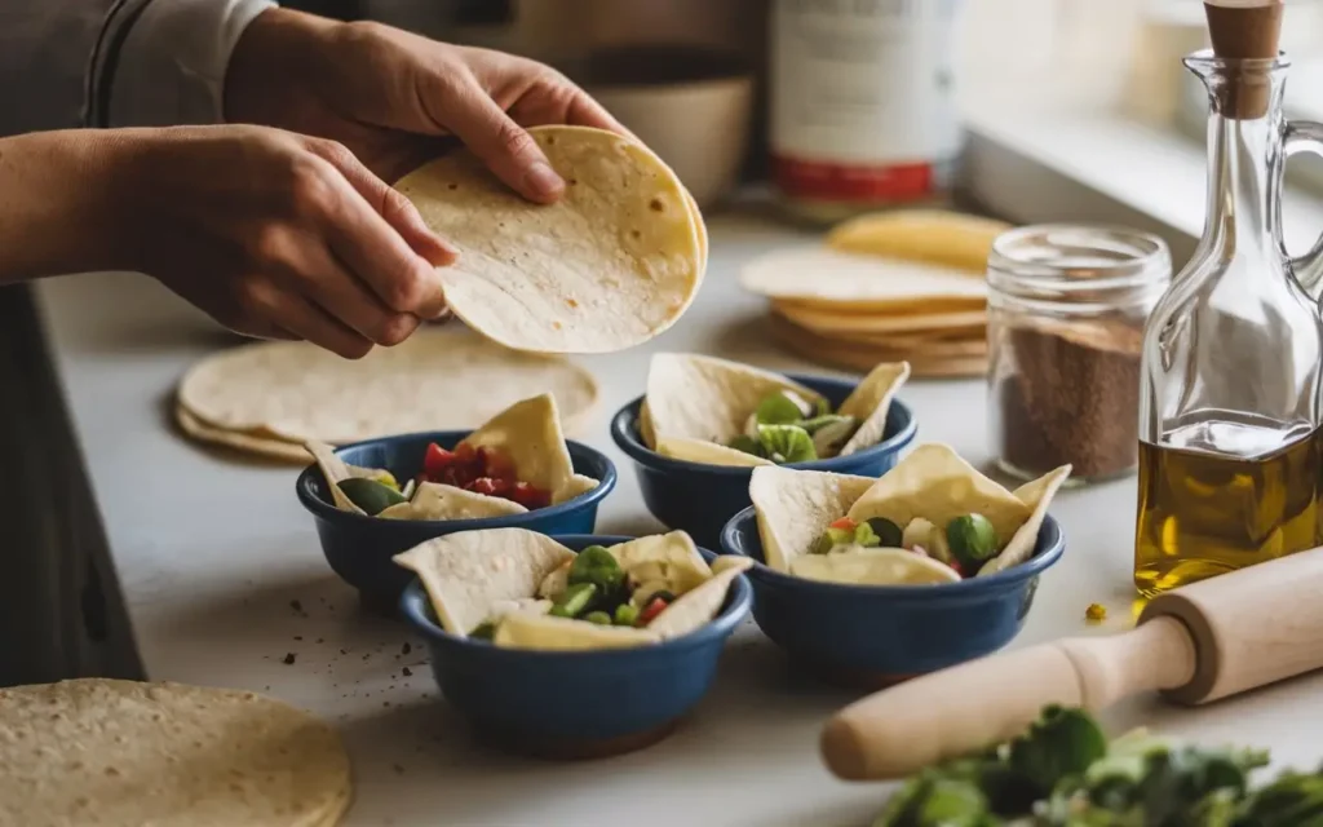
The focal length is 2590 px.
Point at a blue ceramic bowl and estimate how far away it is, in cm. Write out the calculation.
Pixel: (576, 680)
Endpoints: (439, 685), (715, 672)
Span in pixels = √((715 - 439)² + (685 - 672)²) = 276 px
Actual span ≈ 8.5 cm
Distance from the camera = focal length · actual span / span in pixels = 2590 · 8.5 / 276 = 79.8 cm
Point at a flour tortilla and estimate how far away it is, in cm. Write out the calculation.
Pixel: (376, 388)
Endpoints: (177, 396), (594, 380)
Span in pixels = √((594 - 177)² + (396 - 380)²) = 417 px
Actual span ≈ 18.8 cm
Distance from the camera = focal length · actual span / span in pixels = 2590 · 18.8 / 417 = 116.8 cm
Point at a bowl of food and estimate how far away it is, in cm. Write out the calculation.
Pixel: (572, 635)
Endpoints: (406, 618), (726, 637)
Span in pixels = √((726 - 406)² + (637 - 618)²) = 321 px
Actual span ≈ 10.0 cm
Distance from the camera = focal length · actual span / span in pixels = 2590 · 10.0 / 321 = 80.7 cm
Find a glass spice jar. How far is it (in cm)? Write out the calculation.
Pixel: (1070, 346)
Endpoints: (1067, 482), (1084, 228)
Span in pixels = √((1084 - 1067)² + (482 - 228)²) = 255 px
Actual span ≈ 9.9 cm
Distance from the camera = focal length · actual span / span in pixels = 2590 · 9.9 / 255 = 100.6 cm
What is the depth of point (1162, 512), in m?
0.897
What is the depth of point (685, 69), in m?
1.535
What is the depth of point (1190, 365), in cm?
90.1
